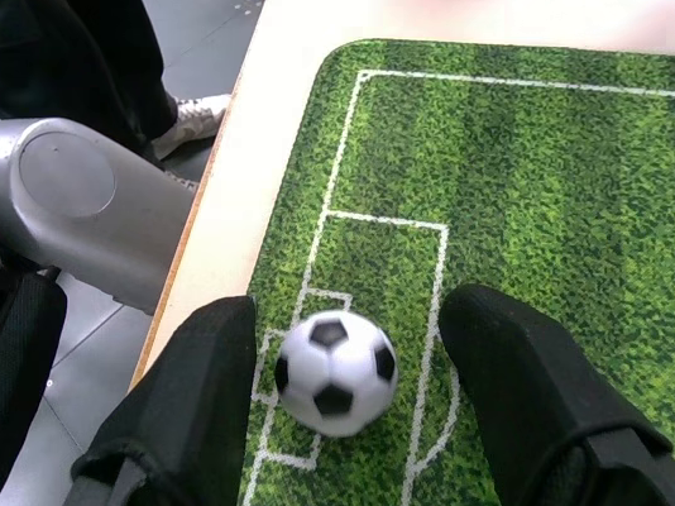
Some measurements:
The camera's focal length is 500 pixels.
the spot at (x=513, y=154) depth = 124mm
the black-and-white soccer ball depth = 86mm
